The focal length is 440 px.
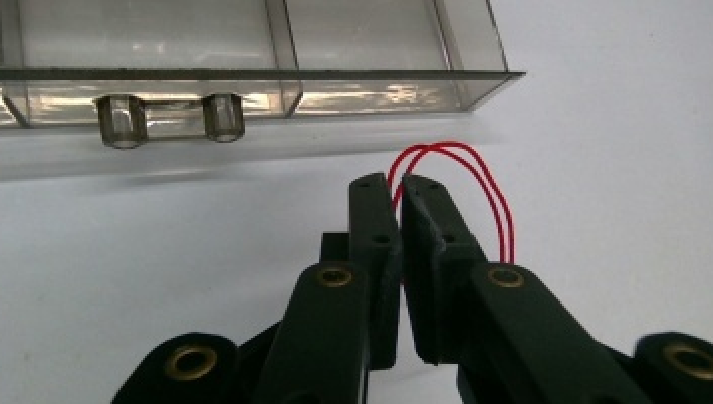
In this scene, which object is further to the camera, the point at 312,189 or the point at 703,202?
the point at 703,202

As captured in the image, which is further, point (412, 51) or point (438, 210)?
point (412, 51)

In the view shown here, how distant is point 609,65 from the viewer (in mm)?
222

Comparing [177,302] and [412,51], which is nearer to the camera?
[177,302]

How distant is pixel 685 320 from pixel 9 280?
10.01 inches

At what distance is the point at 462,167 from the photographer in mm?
169

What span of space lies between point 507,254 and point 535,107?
71 mm

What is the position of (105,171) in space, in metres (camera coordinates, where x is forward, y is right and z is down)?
(0.122, -0.070, -0.008)

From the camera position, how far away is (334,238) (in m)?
0.094

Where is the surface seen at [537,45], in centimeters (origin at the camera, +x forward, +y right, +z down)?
(20.5, 8.6, -7.4)

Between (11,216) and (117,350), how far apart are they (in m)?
0.044

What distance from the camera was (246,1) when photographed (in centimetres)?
15.3

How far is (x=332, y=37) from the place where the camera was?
0.163m

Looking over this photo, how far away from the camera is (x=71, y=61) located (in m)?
0.127

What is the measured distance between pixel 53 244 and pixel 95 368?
0.034 m

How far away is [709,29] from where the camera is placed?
27.4 cm

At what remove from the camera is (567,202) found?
0.609 feet
